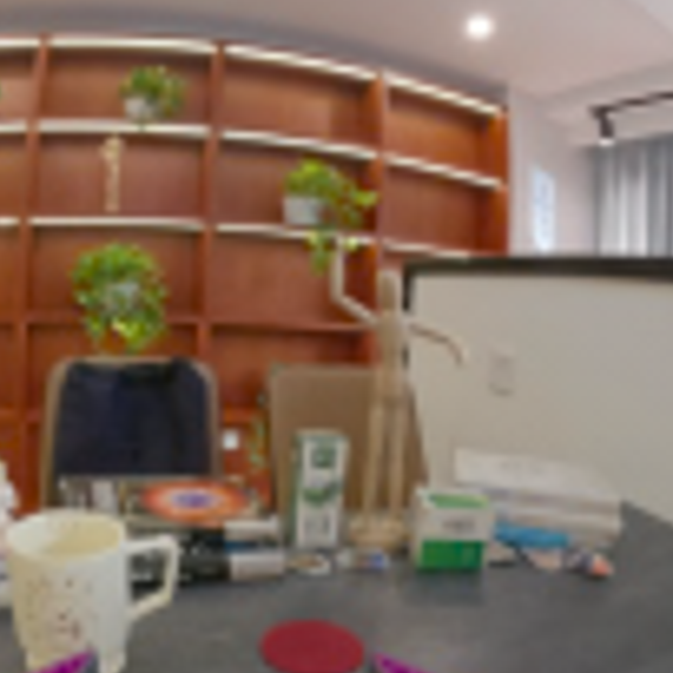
Question: which is nearer, the dark chair at pixel (135, 412) or the white green box at pixel (320, 471)
Options: the white green box | the dark chair
Answer: the white green box

Question: Pick the nearer of the white mug at pixel (75, 583) and the small green-and-white box at pixel (458, 531).
Options: the small green-and-white box | the white mug
Answer: the white mug

Question: Distance of the spot at pixel (504, 478) from the lens?
Options: 111.3 centimeters | 72.6 centimeters
Answer: 72.6 centimeters

Question: Is the spot at pixel (590, 649) nearer the camera than the spot at pixel (36, 471), or is it the reverse?
Options: the spot at pixel (36, 471) | the spot at pixel (590, 649)
Answer: the spot at pixel (590, 649)

